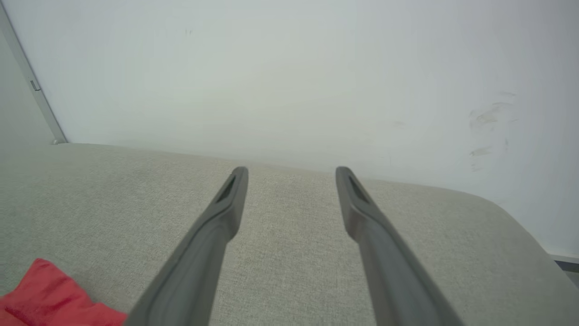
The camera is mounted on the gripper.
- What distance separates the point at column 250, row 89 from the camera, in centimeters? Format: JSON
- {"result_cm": 58.3}
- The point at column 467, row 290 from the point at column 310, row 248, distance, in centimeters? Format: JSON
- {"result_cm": 18.4}
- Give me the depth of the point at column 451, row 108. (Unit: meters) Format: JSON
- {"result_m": 0.501}
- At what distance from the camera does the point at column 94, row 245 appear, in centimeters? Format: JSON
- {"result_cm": 27.1}
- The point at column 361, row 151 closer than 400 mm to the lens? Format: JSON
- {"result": false}
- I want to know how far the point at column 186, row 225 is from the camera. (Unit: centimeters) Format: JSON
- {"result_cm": 30.6}
